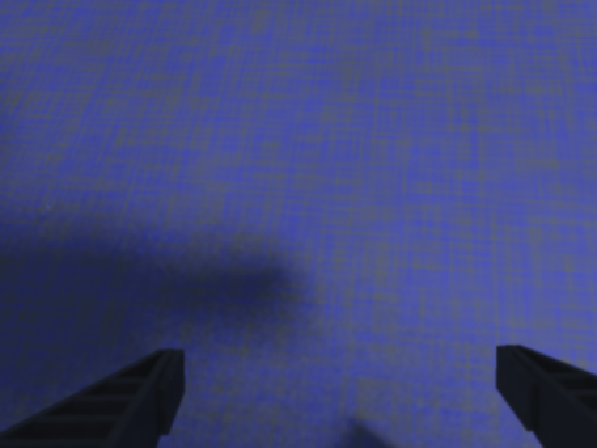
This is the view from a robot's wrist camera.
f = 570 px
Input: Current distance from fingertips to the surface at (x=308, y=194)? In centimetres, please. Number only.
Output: 12
